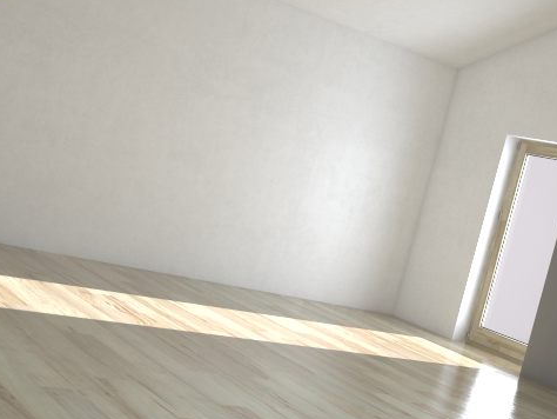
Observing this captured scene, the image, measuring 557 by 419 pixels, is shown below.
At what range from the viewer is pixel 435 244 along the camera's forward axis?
11.0m

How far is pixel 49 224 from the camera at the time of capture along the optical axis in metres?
9.16

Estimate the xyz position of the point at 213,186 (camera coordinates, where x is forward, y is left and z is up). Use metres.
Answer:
(9.93, 0.62, 0.22)

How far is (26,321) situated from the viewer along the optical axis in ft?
19.8

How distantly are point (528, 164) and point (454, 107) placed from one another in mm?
1183

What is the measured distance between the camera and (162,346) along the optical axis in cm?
635

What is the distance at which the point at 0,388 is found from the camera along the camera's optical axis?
4530mm

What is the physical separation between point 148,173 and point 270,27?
1.83m

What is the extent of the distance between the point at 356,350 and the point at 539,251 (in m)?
2.78

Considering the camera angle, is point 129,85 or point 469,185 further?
point 469,185

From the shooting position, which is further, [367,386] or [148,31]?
[148,31]

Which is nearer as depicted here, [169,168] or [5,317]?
[5,317]

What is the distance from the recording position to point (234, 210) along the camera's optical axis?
10100 mm

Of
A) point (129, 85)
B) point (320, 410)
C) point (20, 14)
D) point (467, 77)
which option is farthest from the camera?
point (467, 77)

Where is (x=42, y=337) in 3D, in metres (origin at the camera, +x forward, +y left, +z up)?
(5.76, 1.28, -0.70)

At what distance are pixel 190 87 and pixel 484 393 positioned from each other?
3.92 metres

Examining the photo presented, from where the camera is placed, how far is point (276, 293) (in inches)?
414

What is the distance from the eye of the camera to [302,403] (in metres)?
5.78

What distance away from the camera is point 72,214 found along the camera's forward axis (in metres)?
9.25

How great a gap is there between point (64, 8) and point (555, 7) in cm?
452

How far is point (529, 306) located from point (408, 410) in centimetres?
406

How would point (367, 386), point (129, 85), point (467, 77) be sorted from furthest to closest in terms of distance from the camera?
1. point (467, 77)
2. point (129, 85)
3. point (367, 386)

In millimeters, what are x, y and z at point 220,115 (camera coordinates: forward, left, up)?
(9844, 544, 878)
